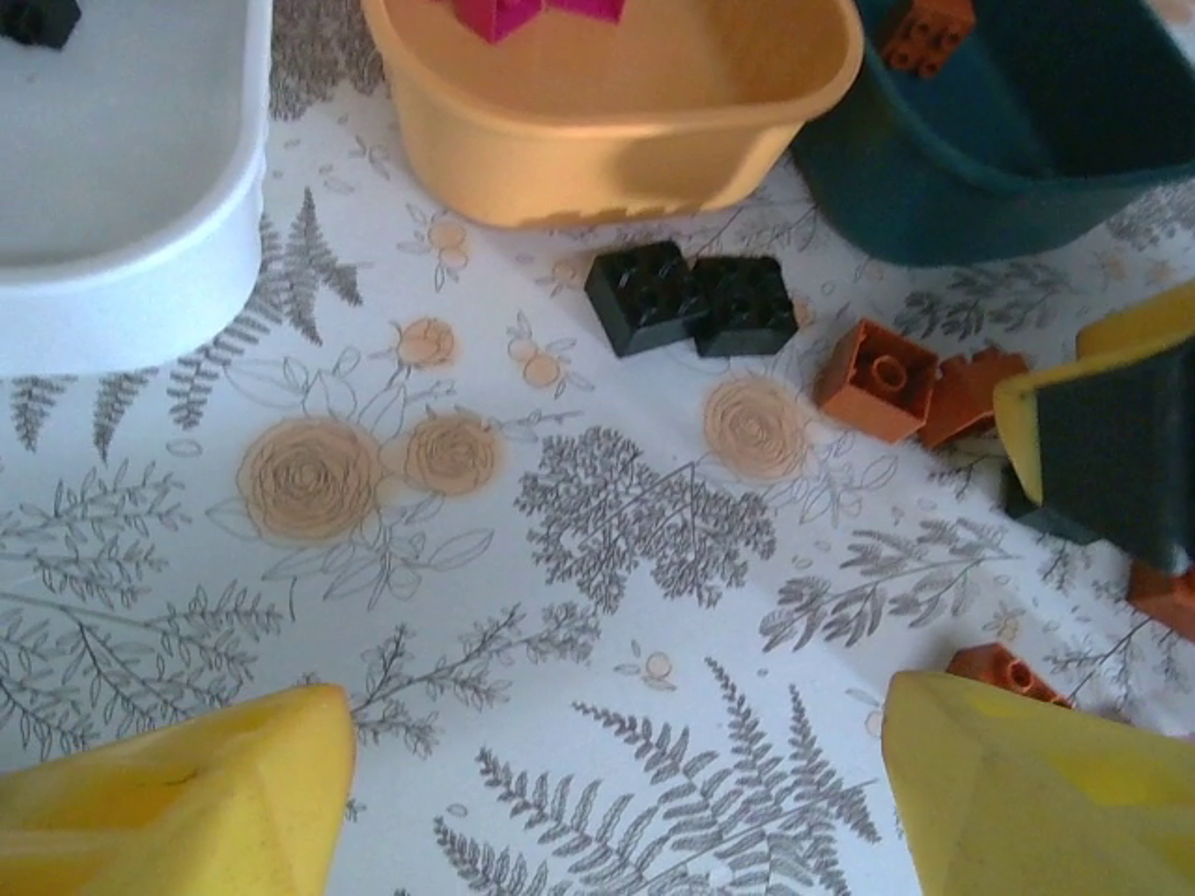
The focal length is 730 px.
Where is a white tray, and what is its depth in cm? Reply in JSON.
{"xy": [131, 129], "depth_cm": 23.9}
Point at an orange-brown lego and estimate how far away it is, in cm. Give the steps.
Position in the image: (878, 378)
Edges: (832, 359), (927, 406)
Apparent size = √((927 - 832)² + (406 - 359)²) = 106 px
True size ≈ 3.6 cm
Depth = focal length × true size / apparent size = 730 × 3.6 / 106 = 24.8 cm
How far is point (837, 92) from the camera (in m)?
0.233
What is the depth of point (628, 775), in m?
0.203
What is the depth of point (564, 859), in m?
0.191
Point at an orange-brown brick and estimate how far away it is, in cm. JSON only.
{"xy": [990, 663], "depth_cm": 22.4}
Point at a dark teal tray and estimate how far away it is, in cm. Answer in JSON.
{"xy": [1059, 112], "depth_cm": 34.2}
